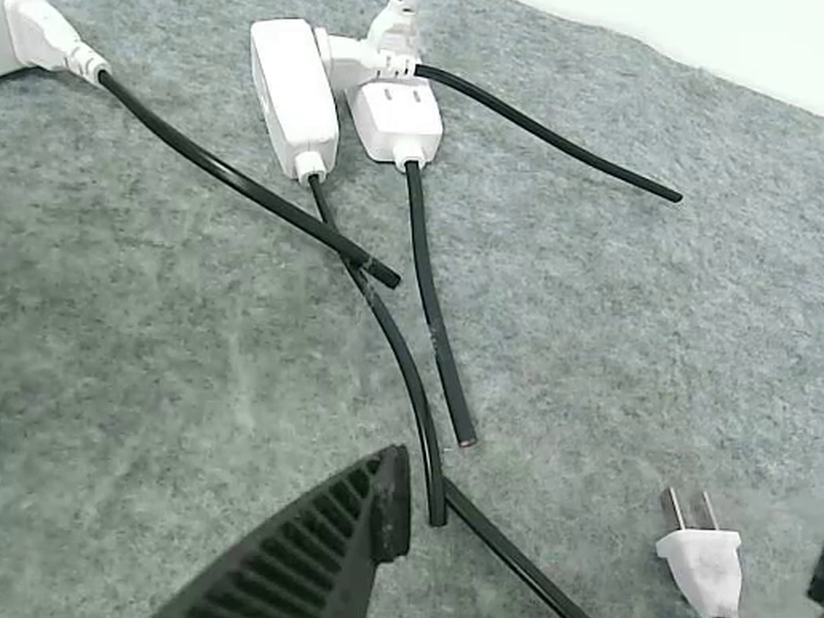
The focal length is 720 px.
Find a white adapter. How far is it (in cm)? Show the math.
Location: (291, 82)
Opposite edges: (274, 21), (318, 174)
Apparent size = √((318 − 274)² + (174 − 21)²) = 159 px
True size ≈ 5.4 cm
Depth = focal length × true size / apparent size = 720 × 5.4 / 159 = 24.5 cm
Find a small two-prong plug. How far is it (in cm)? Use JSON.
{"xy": [700, 553], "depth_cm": 19.5}
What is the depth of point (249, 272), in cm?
22.1
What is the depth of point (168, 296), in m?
0.208
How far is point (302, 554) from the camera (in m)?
0.095
